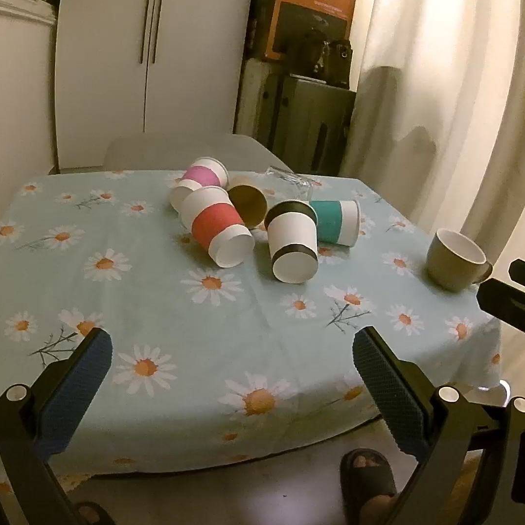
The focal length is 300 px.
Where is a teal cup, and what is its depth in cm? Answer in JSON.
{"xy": [337, 218], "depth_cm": 41.4}
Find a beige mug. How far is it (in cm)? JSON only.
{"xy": [457, 262], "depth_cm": 35.5}
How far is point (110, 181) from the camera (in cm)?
53.7
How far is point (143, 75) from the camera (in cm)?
131.4
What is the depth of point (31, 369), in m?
0.212
